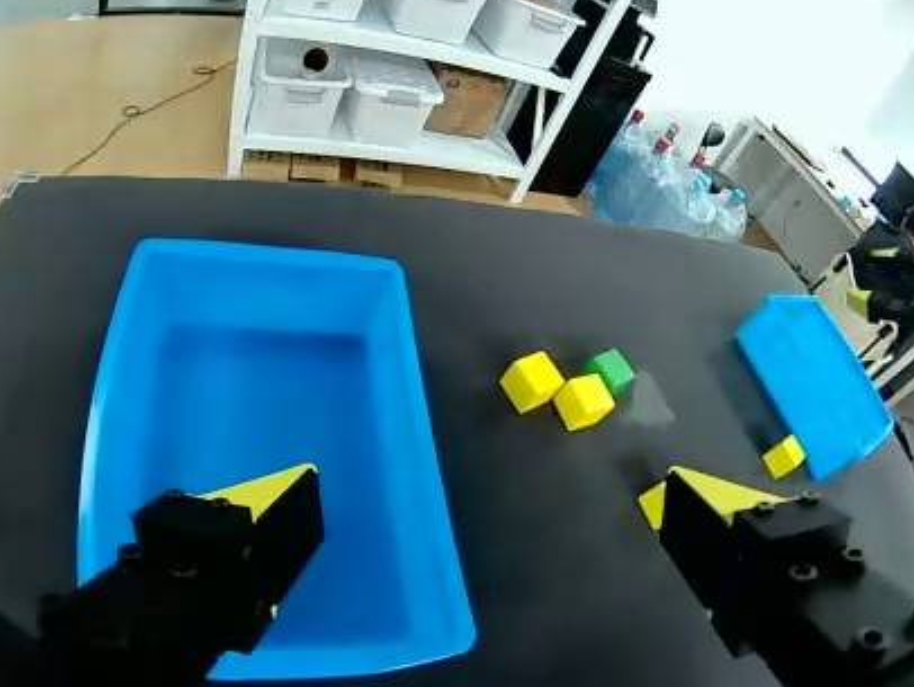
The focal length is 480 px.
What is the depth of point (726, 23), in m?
1.957
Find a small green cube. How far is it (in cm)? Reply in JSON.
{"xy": [611, 363], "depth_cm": 37.7}
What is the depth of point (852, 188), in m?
2.075
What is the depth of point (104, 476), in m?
0.150
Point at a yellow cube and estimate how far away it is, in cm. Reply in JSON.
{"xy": [530, 381], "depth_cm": 33.3}
